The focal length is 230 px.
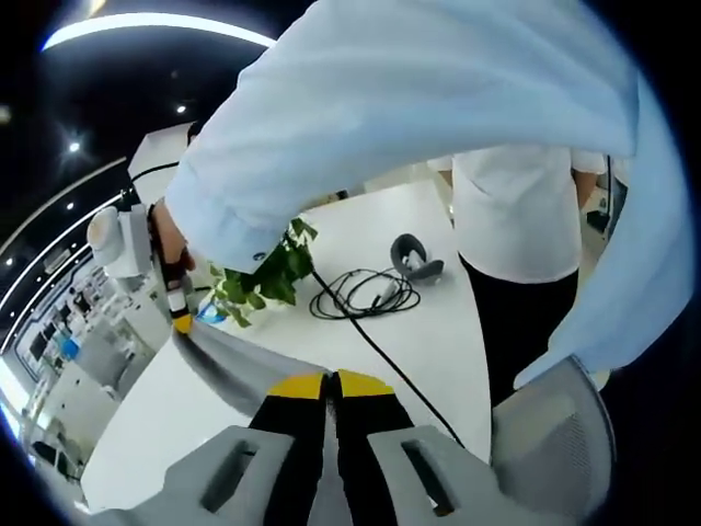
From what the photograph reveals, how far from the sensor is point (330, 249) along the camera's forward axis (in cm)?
100.7

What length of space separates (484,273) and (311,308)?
1.620ft

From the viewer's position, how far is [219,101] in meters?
2.519

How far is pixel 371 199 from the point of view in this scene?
1436 millimetres

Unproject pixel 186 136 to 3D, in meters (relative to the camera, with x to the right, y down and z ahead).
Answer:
(-2.203, -1.839, 2.325)

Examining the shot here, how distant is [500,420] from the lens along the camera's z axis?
0.806 feet

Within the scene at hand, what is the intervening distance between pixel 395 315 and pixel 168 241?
497 millimetres

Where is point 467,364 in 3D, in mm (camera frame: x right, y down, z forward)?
(233, 183, 369)

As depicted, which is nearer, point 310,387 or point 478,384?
point 310,387

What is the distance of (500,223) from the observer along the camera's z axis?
1.251 feet

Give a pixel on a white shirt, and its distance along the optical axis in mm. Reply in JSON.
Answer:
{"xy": [520, 215], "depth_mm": 338}

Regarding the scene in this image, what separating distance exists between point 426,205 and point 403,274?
613 mm

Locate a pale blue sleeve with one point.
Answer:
(416, 110)

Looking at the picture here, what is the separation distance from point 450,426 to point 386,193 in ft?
4.619

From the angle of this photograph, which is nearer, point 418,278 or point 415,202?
point 418,278

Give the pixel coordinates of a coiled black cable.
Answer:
[368,294]

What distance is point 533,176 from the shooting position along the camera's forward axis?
280 millimetres

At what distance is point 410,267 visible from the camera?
0.641 metres

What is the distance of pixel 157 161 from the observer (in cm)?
199.0

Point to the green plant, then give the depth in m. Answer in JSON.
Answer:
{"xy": [263, 284], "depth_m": 0.606}

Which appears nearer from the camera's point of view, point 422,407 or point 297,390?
point 297,390
